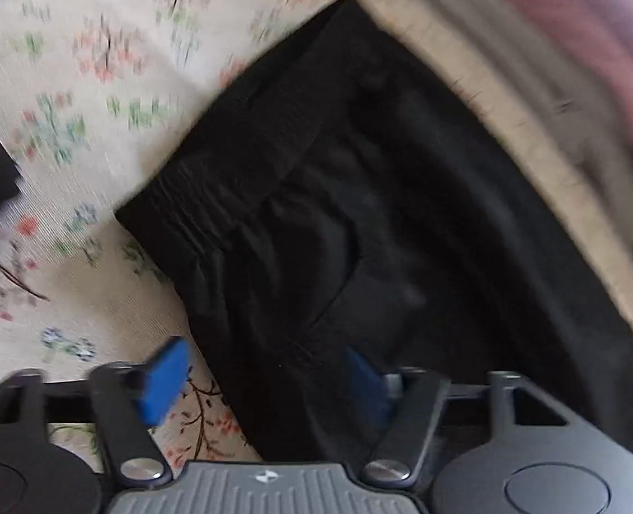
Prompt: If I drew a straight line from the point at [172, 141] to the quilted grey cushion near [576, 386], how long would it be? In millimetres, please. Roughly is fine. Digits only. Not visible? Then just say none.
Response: none

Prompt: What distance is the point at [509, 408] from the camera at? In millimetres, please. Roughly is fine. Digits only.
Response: 79

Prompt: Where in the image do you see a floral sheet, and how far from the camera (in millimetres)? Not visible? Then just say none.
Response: [83, 104], 202 mm

